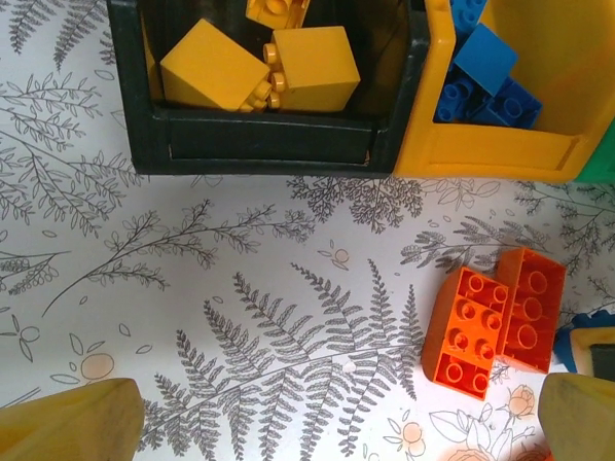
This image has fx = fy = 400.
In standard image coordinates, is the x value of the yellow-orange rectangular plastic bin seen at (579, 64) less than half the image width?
no
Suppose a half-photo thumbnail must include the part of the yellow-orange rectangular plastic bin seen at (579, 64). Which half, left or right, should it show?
right
